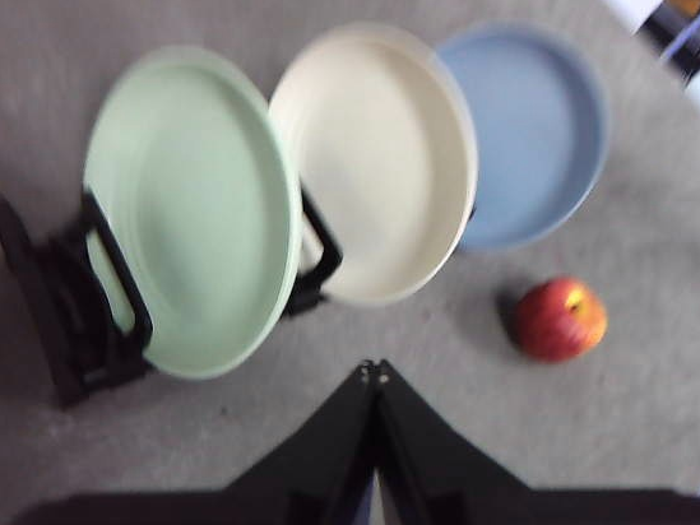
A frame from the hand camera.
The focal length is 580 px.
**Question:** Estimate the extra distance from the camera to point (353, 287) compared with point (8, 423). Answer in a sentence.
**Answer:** The gap is 7.0 centimetres.

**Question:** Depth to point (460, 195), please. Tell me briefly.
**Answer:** Close to 37.1 centimetres.

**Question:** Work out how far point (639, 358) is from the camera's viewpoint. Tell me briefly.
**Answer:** Close to 56.1 centimetres.

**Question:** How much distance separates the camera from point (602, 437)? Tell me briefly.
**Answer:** Close to 50.4 centimetres.

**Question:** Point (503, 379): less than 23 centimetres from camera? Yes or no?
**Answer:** no

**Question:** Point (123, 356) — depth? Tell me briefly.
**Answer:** Estimated at 38.9 centimetres.

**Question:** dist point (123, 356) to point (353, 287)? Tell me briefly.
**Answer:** Estimated: 16.6 centimetres.

